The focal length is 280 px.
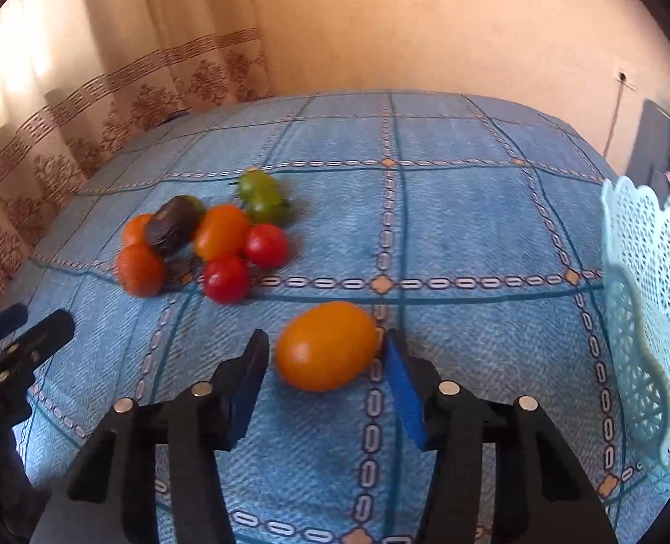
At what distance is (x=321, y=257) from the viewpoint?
0.554 feet

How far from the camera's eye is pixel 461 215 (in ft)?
0.583

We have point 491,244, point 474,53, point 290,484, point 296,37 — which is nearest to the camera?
point 290,484

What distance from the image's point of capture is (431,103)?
34.2cm

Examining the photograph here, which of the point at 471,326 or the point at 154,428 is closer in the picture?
the point at 154,428

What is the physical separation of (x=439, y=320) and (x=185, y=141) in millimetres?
384

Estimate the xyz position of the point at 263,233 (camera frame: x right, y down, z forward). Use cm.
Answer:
(-4.2, -2.3, 15.9)

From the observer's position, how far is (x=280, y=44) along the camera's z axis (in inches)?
30.14

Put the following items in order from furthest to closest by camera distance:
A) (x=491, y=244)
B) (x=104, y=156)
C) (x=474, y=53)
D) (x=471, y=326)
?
(x=474, y=53) > (x=104, y=156) > (x=491, y=244) > (x=471, y=326)

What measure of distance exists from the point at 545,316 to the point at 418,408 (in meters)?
0.107

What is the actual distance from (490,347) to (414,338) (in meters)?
0.041

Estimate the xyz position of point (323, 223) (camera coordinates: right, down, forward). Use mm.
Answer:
(-8, -34, 189)

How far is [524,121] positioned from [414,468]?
43.5 centimetres

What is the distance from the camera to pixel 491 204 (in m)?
0.182

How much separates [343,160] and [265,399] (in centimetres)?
20.6

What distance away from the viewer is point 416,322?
0.442 feet

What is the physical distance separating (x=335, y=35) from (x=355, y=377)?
1.076 meters

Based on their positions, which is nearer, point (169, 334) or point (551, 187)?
point (169, 334)

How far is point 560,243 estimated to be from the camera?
0.494ft

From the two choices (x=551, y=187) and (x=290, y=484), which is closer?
(x=290, y=484)

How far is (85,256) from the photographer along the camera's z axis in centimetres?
18.9

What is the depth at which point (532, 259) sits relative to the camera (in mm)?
147

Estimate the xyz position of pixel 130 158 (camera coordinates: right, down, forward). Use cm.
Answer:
(-32.7, -18.3, 32.6)
